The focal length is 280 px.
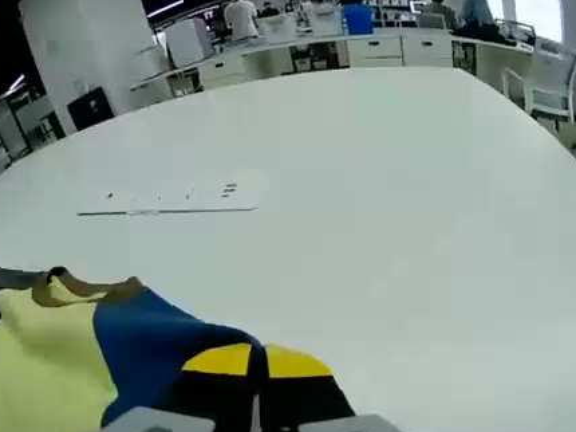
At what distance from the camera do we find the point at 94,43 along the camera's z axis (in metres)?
1.78

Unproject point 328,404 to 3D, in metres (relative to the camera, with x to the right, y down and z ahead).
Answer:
(0.014, 0.055, 0.069)

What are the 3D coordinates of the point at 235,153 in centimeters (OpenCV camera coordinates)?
(-7.1, -8.5, 37.2)

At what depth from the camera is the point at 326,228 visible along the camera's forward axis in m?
0.23

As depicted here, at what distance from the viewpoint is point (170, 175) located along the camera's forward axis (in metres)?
0.36

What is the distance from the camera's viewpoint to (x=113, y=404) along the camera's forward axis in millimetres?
120

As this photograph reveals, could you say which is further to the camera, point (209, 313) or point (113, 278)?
point (113, 278)

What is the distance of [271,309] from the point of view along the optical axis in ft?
0.59

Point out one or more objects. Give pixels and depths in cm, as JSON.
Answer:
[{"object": "thin white template", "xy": [173, 195], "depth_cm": 31.7}]

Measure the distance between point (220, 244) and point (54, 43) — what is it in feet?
10.66

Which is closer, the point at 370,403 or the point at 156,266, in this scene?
the point at 370,403

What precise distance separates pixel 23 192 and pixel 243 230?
0.71 meters

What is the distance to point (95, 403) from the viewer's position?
0.392 ft

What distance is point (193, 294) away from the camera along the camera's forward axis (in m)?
0.20

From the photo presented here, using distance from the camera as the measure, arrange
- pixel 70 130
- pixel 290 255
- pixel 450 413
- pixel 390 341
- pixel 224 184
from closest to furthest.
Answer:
pixel 450 413, pixel 390 341, pixel 290 255, pixel 224 184, pixel 70 130

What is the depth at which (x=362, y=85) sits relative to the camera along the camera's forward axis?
529mm

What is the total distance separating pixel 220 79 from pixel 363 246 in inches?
85.17

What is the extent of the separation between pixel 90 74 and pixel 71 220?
103.29 inches
